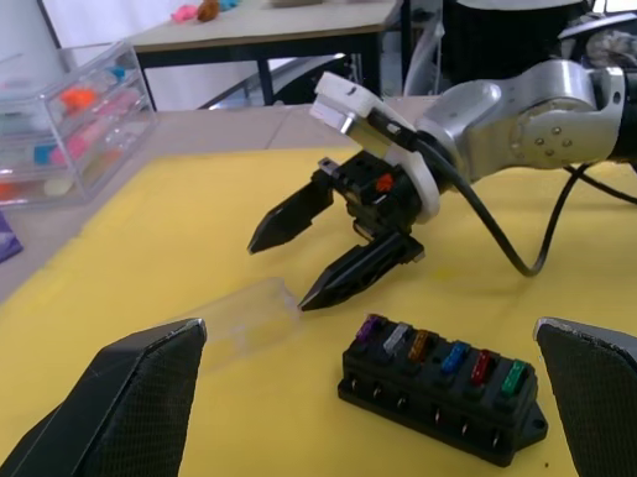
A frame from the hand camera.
Q1. Looking at this photo's reflection in a mirror, which side of the picture is the black fuse box at (x=465, y=396) on, right or left?
A1. Left.

Q2. Would the NumPy slice img[:, :img.shape[1] // 2] include the green fuse?
A2. No.

Q3. Suppose a sheet of paper hides the photo's right half. Would most of the black fuse box at (x=465, y=396) be hidden?
A3. Yes.

